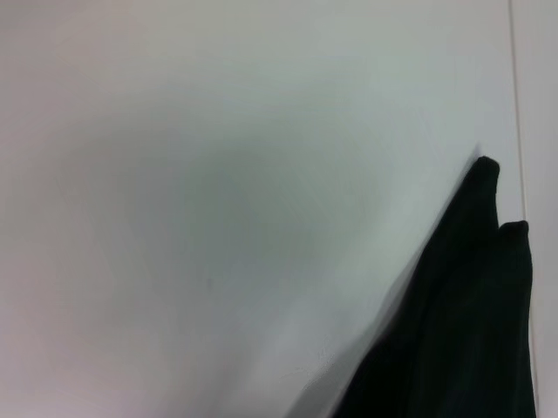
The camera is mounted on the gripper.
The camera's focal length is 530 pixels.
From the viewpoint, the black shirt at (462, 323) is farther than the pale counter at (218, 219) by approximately 0.108 m.
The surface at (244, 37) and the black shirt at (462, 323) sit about 0.172 m from each other.
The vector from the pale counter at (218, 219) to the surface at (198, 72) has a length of 0.037 m.
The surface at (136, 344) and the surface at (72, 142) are 0.047 m apart.
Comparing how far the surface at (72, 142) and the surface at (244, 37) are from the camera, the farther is the surface at (244, 37).
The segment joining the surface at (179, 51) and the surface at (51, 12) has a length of 0.030 m.
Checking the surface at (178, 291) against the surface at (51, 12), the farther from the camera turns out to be the surface at (178, 291).
